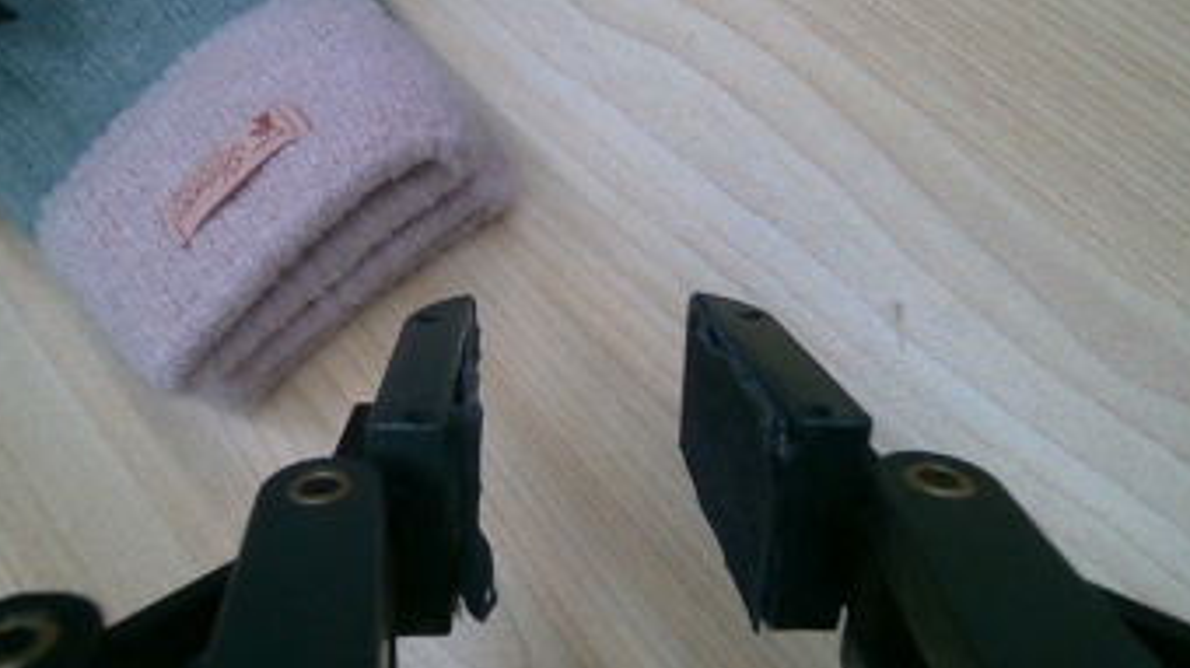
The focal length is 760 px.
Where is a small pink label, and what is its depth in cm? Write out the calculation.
Location: (278, 124)
Endpoints: (168, 226), (293, 108)
Apparent size = √((293 - 168)² + (226 - 108)²) = 172 px
Actual size ≈ 3.3 cm
Depth = focal length · actual size / apparent size = 760 · 3.3 / 172 = 14.6 cm
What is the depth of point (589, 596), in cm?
14.5
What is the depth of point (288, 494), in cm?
6.6
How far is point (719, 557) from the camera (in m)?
0.144
